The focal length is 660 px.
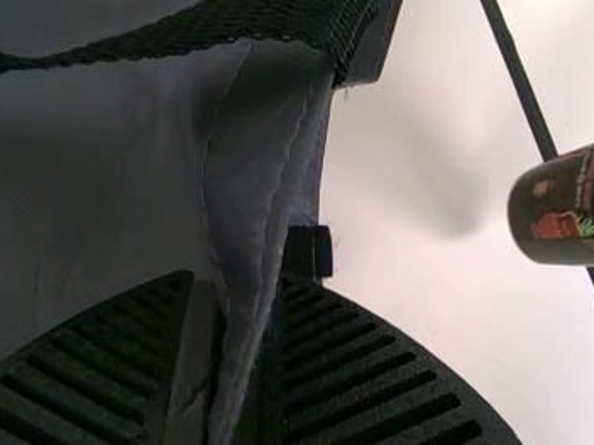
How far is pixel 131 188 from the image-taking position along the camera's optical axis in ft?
1.01

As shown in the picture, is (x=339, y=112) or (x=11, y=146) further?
(x=339, y=112)

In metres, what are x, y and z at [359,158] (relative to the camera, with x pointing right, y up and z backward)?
(0.040, 0.041, -0.428)

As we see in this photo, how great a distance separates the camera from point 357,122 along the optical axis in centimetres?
43.3

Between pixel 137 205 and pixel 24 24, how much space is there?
10.1 centimetres

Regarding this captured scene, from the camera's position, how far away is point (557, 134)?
521 mm

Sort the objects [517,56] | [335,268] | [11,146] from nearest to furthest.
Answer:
[11,146], [335,268], [517,56]

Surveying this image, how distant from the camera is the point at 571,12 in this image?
1.843ft

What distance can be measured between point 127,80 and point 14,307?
0.12 m

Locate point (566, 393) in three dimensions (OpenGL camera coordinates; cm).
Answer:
(18.9, -12.1, -46.7)

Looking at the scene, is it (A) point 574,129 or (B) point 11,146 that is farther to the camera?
(A) point 574,129

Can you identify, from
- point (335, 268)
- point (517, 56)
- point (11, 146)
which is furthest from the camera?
point (517, 56)

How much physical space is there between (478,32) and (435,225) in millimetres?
163

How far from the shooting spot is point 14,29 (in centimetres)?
30.5

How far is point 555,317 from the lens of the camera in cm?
47.8

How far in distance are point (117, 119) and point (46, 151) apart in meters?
0.04

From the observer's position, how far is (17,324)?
0.866 feet

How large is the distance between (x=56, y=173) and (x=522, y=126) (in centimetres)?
35.2

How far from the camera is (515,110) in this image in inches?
19.86

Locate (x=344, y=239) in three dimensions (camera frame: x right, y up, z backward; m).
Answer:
(0.029, -0.011, -0.409)

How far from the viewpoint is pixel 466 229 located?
457 mm

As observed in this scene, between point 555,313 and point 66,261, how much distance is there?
35.2 cm
